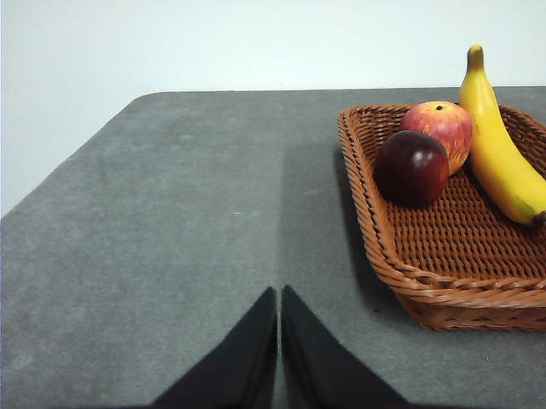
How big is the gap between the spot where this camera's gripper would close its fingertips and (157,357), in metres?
0.151

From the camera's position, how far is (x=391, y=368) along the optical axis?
0.228 m

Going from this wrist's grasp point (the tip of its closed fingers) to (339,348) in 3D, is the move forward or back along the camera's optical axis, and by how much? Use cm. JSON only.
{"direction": "back", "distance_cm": 3.8}

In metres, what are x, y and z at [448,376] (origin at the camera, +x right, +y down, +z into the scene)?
(0.097, 0.099, 0.224)

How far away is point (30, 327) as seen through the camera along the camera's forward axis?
25.9 centimetres

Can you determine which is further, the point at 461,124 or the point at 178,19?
the point at 178,19

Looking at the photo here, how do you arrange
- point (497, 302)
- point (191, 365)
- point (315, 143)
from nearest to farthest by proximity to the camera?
point (497, 302) < point (191, 365) < point (315, 143)

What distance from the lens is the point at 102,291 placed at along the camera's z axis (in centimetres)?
28.5

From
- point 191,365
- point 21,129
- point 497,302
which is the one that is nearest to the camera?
point 497,302

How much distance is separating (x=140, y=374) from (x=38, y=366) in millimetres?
64

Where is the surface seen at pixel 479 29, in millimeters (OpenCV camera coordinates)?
(326, -288, 636)

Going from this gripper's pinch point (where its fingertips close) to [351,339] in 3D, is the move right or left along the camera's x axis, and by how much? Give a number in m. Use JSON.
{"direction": "right", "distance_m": 0.045}

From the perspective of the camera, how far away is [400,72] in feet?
2.218

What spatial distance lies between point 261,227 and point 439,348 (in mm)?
172

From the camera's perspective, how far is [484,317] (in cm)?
22.8

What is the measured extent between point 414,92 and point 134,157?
0.473 m

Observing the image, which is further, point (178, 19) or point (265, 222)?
point (178, 19)

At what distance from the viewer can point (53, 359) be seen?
238 mm

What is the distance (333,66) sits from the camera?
670 millimetres

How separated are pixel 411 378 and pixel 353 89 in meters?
0.558

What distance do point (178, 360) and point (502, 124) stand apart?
34.9 centimetres

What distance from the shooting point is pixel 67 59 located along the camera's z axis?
2.179 feet

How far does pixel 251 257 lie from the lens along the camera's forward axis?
0.313 m

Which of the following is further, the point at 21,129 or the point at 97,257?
the point at 21,129

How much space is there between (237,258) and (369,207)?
11.5cm

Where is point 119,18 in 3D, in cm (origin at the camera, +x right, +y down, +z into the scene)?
(-25.8, -30.3, 63.1)

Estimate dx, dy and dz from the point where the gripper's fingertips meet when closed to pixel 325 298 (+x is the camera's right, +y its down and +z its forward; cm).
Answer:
(3.2, 3.7, 15.1)
